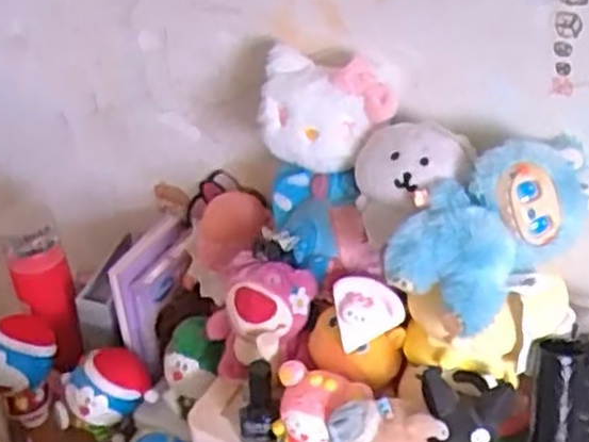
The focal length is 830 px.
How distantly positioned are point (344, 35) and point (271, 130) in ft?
0.291

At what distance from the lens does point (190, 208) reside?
0.823 m

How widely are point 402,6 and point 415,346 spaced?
24.1 cm

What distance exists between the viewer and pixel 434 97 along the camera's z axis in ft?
1.988

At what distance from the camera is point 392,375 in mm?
617

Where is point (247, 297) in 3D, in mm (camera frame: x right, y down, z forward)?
(-35, 58, 633)

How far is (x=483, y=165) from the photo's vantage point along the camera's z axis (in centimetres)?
55.0

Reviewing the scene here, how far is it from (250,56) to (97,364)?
1.036 ft

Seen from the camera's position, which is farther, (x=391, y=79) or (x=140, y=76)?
(x=140, y=76)

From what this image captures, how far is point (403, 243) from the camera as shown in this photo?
540 mm

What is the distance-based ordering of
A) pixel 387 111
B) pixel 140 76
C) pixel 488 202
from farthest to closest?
pixel 140 76
pixel 387 111
pixel 488 202

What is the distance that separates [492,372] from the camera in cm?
56.7

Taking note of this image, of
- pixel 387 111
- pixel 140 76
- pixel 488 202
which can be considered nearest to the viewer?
pixel 488 202

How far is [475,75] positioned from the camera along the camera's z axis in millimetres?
581

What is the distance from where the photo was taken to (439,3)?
567 mm

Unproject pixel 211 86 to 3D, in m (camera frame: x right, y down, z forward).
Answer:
(-0.069, -0.114, 0.722)

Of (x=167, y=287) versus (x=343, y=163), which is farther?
(x=167, y=287)

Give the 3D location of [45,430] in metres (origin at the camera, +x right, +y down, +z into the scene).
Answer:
(-0.244, 0.207, 0.849)

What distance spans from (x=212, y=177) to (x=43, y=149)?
0.247 metres

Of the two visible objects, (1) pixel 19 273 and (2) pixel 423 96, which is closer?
(2) pixel 423 96

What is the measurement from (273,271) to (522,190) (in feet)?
0.649

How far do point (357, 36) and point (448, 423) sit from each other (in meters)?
0.283

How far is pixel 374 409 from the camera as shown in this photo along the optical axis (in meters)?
0.546
